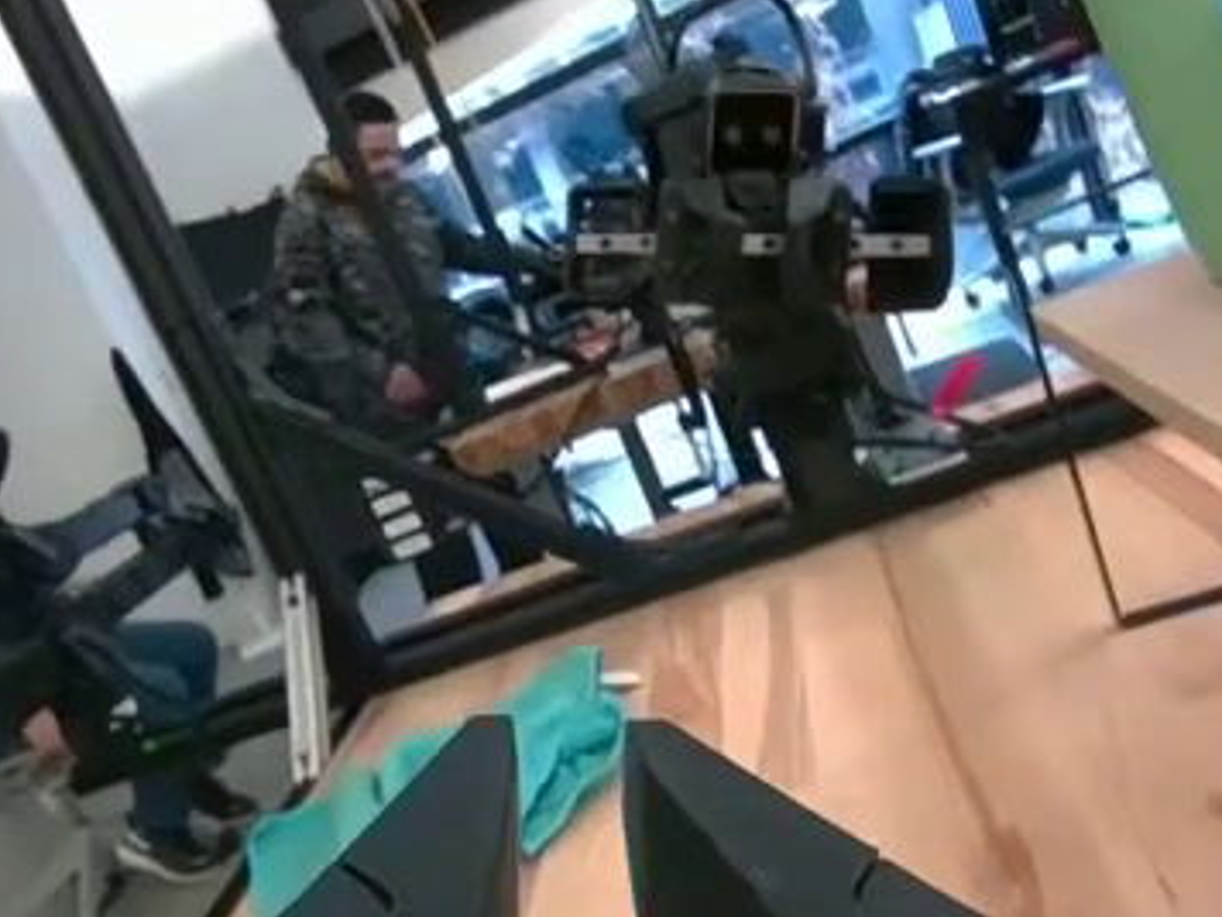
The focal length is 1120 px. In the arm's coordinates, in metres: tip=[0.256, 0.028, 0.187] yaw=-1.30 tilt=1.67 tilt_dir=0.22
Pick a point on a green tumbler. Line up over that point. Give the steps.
Green tumbler: pixel (1192, 91)
Spot straight below the gripper: below the picture
Gap right in the picture ≈ 0.227 m
Gap up in the picture ≈ 0.257 m
Picture right, in the arm's axes = (cos(yaw), sin(yaw)) = (cos(-1.30), sin(-1.30)) = (0.267, -0.964)
Picture up, in the arm's axes = (-sin(yaw), cos(yaw)) = (0.964, 0.267)
Move = gap right * picture right + gap up * picture up = 0.227 * (0.267, -0.964) + 0.257 * (0.964, 0.267) = (0.308, -0.150) m
New position = tip + move = (0.256, 0.028) + (0.308, -0.150) = (0.564, -0.122) m
Distance to move = sqrt(0.308^2 + (-0.150)^2) = 0.343 m
Lined up before moving (within 0.02 m)? 0.343 >= 0.02, so no
